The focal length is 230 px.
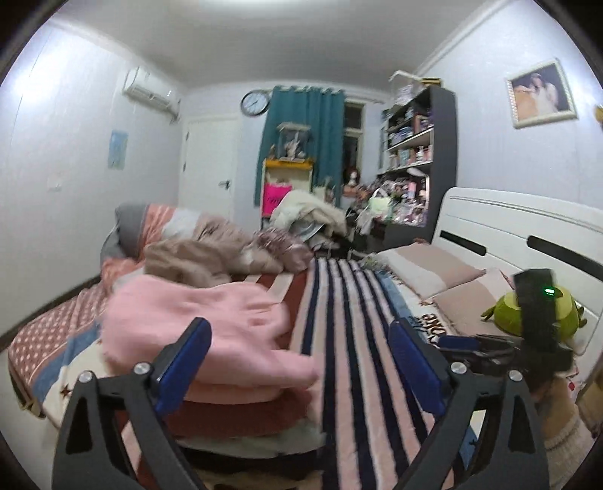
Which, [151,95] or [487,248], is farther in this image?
[151,95]

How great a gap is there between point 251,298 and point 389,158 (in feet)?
9.04

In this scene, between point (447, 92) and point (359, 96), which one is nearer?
point (447, 92)

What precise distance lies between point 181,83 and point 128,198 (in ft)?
6.54

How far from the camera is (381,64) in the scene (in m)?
1.91

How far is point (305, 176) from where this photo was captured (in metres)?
2.90

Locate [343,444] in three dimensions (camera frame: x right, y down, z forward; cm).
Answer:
(8.4, 36.7, 32.9)

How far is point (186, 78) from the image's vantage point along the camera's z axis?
233.5 cm

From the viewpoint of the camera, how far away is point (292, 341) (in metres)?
0.68

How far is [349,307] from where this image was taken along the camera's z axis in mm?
922

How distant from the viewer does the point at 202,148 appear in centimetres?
298.9

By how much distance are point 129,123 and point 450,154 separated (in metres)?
3.22

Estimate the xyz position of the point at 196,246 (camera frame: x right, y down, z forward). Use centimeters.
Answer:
(-34.5, -2.8, 72.0)

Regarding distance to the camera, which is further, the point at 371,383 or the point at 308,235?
the point at 308,235

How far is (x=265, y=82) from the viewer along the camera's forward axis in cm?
269.7

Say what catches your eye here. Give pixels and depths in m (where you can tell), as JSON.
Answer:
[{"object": "green plush toy", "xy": [505, 313]}, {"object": "pink garment", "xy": [242, 342]}, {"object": "rumpled beige quilt", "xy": [200, 256], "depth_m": 0.717}, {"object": "dark cluttered bookshelf", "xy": [415, 158], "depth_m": 1.839}, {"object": "striped blanket", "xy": [347, 339], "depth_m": 0.705}, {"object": "white headboard", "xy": [528, 234]}]

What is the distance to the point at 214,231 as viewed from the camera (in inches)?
44.93

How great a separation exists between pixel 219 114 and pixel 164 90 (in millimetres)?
983
